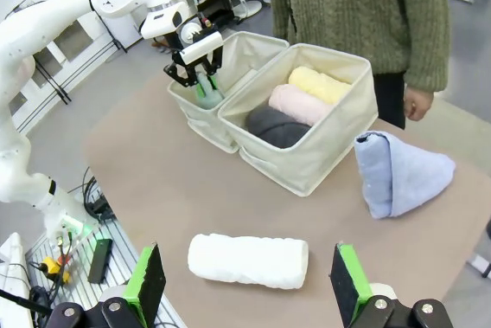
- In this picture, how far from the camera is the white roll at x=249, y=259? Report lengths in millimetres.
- About 495 millimetres
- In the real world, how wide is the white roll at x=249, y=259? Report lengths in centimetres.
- About 8.2 centimetres
